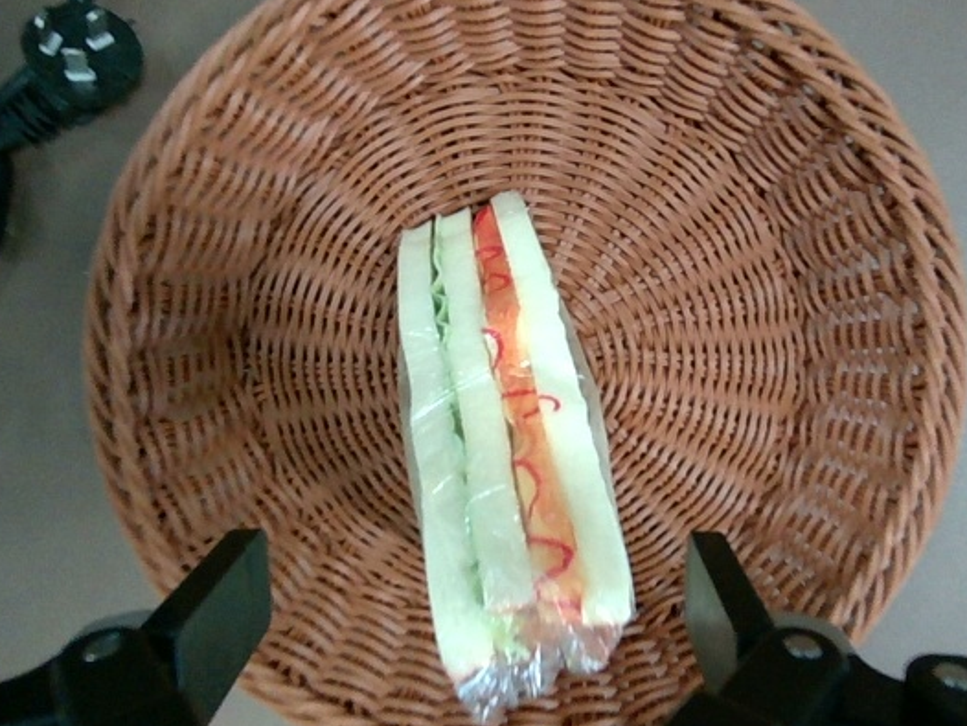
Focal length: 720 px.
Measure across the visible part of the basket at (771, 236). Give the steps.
Actual size ≈ 29.0 cm
Opposite edges: (87, 332), (966, 332)
Size in the image = 966 - 87 = 879 px
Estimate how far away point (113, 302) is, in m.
0.23
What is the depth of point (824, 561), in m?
0.25
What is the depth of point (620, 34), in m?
0.25
